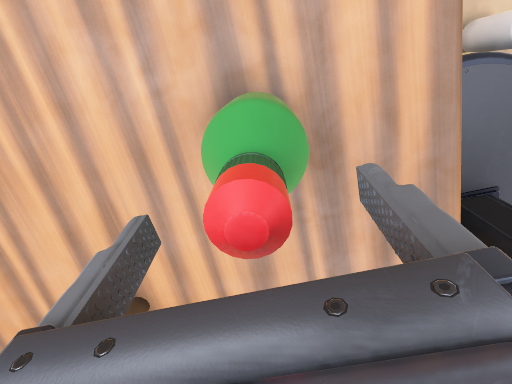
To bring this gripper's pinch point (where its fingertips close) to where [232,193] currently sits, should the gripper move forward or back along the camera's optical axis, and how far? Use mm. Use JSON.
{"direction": "back", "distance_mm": 53}

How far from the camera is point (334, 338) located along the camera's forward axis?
5.2cm

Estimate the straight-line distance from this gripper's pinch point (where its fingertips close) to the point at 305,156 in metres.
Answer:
0.06

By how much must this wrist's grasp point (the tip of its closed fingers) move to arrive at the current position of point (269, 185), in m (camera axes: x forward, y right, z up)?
(-0.051, 0.007, 0.010)

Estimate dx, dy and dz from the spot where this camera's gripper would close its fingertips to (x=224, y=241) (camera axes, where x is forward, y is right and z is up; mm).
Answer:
(-50, -9, -10)

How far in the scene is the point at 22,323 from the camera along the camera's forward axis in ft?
1.23

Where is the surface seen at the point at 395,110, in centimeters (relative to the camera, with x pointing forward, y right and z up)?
(26.7, 12.7, 7.4)

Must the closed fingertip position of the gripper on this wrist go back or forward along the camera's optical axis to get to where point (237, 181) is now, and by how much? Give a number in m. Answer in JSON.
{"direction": "back", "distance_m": 0.052}

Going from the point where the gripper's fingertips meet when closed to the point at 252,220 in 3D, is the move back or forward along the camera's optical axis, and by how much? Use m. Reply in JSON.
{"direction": "back", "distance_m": 0.055}

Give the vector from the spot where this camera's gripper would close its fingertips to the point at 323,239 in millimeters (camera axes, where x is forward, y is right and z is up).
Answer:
(162, 75, -44)

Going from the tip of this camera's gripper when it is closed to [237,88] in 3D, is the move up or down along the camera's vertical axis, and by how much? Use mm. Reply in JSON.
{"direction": "up", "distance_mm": 101}

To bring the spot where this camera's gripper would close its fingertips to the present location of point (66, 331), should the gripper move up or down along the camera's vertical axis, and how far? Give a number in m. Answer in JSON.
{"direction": "down", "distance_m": 0.026}

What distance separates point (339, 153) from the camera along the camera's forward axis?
283 mm

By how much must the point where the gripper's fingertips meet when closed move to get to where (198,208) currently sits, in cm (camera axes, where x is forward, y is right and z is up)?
(15.2, -5.9, -0.9)

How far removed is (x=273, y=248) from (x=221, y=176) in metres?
0.04

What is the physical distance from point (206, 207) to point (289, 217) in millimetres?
31

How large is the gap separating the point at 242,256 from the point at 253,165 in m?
0.04

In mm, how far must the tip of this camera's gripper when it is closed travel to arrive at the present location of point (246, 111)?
61

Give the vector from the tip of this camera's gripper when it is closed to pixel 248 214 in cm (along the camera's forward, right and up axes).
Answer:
(-5.6, -0.1, 0.0)

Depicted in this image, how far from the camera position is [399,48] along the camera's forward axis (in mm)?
248
